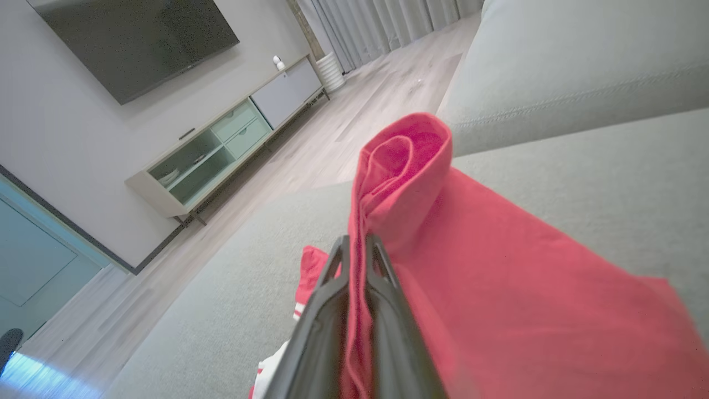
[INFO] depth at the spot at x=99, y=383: 111.3 cm.
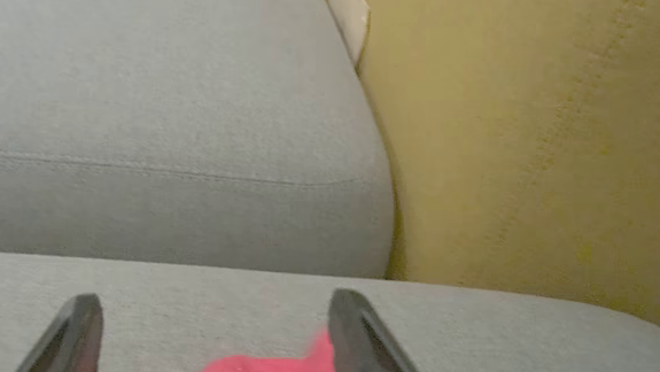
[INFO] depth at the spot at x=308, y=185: 47.2 cm.
